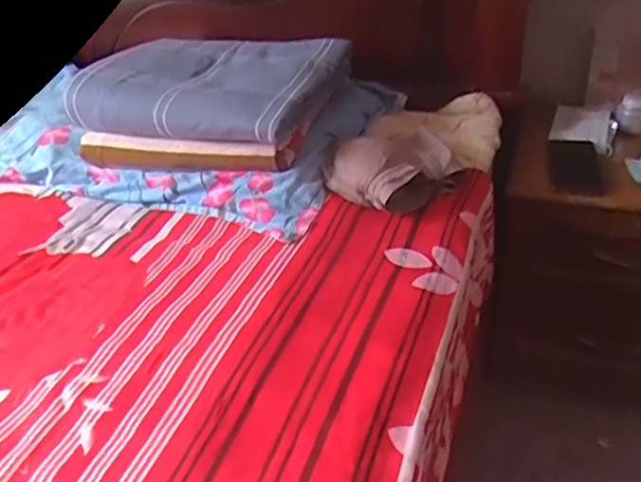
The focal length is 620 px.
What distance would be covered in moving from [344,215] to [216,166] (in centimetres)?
22.6

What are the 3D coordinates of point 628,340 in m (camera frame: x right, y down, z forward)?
(0.537, 0.173, 1.083)

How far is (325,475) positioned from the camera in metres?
0.54

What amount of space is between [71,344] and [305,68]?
1.725 feet

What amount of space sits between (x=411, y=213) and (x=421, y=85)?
0.39m

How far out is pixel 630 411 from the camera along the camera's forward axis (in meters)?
1.22

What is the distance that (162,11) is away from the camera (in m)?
1.30

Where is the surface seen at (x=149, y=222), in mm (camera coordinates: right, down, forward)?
(-253, -27, 919)

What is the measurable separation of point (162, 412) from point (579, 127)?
976mm

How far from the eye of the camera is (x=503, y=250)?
970 mm

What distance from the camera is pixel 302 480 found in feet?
1.68

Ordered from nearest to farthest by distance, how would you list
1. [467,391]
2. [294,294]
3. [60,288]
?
[294,294] < [60,288] < [467,391]

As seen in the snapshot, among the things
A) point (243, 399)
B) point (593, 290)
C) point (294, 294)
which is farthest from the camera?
point (593, 290)

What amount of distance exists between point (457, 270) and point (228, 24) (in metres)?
0.81

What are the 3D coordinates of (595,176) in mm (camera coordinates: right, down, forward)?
(442, -103, 997)

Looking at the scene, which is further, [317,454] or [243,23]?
[243,23]

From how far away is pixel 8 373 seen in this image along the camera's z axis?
2.207ft

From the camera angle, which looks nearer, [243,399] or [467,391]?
[243,399]

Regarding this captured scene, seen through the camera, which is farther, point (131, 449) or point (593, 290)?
point (593, 290)

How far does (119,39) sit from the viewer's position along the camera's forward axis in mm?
1356

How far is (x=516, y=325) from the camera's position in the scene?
3.528ft

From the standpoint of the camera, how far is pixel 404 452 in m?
0.57

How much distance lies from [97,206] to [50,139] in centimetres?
17.0
